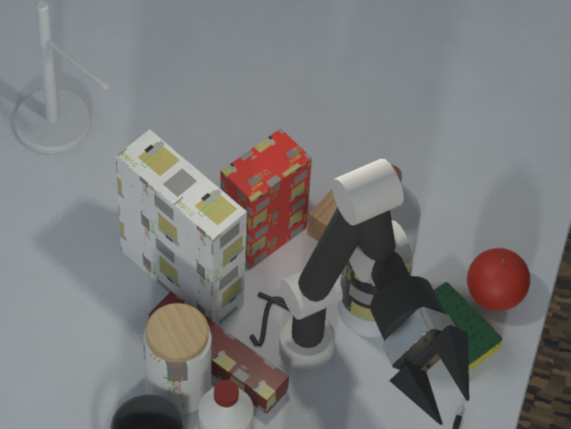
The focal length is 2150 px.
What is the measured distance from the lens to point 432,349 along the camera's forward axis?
7.828 ft

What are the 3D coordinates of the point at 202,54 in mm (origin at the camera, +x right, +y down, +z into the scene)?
(-117, -224, 3027)

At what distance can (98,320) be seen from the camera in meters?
2.79

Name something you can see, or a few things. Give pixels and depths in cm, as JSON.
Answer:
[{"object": "bottle", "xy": [226, 407], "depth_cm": 256.8}, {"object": "jar", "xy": [177, 356], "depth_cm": 259.5}]

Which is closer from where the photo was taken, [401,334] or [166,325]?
[401,334]

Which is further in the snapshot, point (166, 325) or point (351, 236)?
point (166, 325)

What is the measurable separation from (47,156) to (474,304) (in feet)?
2.00

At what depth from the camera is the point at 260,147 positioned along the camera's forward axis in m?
2.74

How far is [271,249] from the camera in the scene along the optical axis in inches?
111.92

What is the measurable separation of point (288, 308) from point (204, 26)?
1.570ft

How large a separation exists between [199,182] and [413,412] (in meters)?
0.40

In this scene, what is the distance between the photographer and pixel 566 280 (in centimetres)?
386.2

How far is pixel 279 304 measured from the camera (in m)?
2.81

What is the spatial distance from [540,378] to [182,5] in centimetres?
107.1

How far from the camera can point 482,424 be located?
8.944 feet

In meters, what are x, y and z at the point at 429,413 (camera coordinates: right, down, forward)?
(0.158, 0.218, 2.362)

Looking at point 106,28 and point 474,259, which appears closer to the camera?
point 474,259

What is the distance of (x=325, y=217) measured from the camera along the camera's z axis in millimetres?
2827
